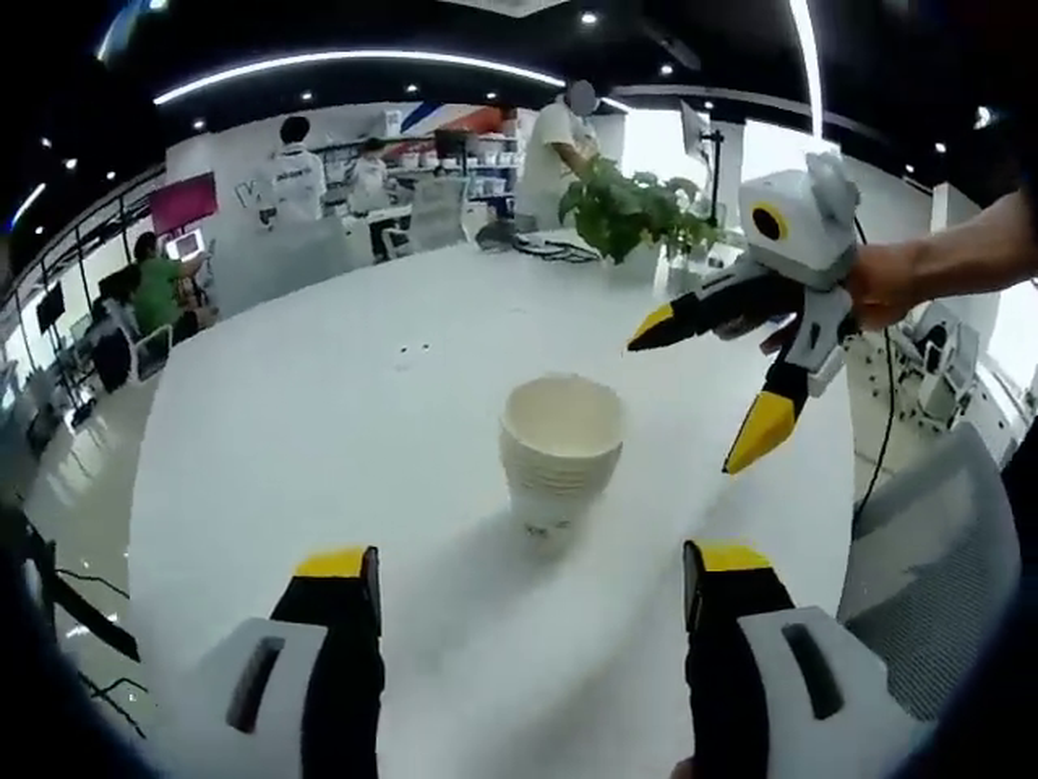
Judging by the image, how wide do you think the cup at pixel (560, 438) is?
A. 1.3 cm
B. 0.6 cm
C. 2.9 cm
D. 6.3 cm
D.
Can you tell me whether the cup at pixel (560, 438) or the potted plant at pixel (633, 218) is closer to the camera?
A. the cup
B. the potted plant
A.
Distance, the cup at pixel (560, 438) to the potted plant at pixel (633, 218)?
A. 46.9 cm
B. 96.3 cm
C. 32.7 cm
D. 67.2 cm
D.
